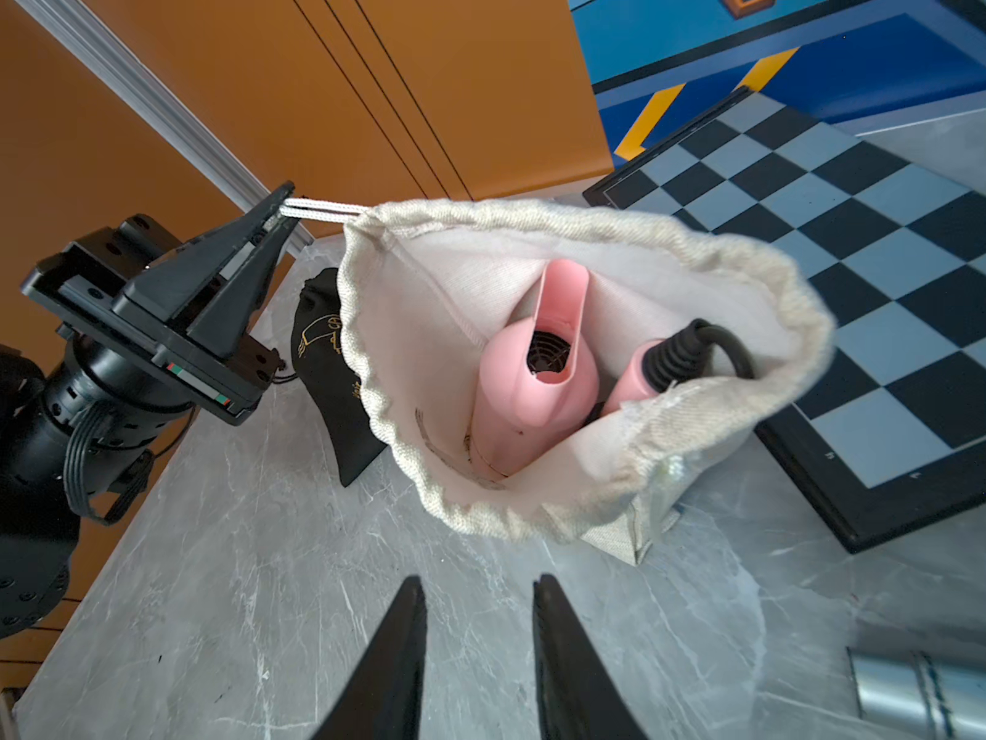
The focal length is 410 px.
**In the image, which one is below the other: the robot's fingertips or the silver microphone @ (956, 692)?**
The silver microphone @ (956, 692) appears below the robot's fingertips in the image.

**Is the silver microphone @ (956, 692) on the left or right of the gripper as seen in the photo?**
Right for the silver microphone @ (956, 692).

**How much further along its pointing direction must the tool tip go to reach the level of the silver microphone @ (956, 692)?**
Around 3 centimeters forward.

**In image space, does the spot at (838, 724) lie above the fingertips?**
No.

